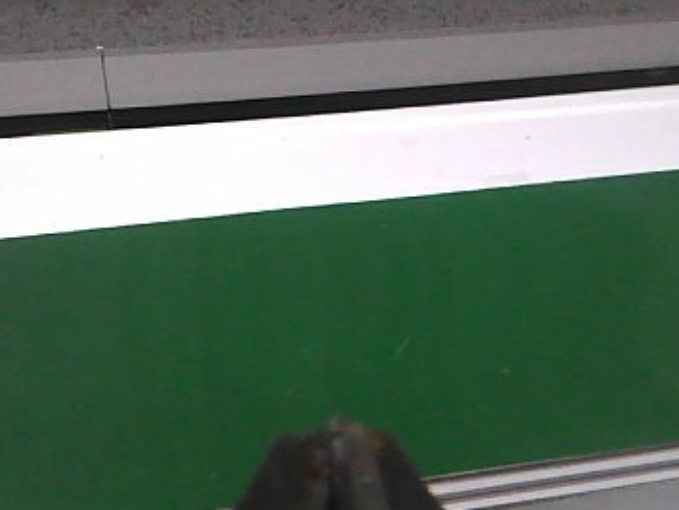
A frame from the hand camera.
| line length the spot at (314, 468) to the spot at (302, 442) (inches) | 0.4 |
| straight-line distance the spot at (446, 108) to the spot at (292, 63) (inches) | 4.1 |
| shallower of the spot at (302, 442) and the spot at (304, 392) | spot at (302, 442) |
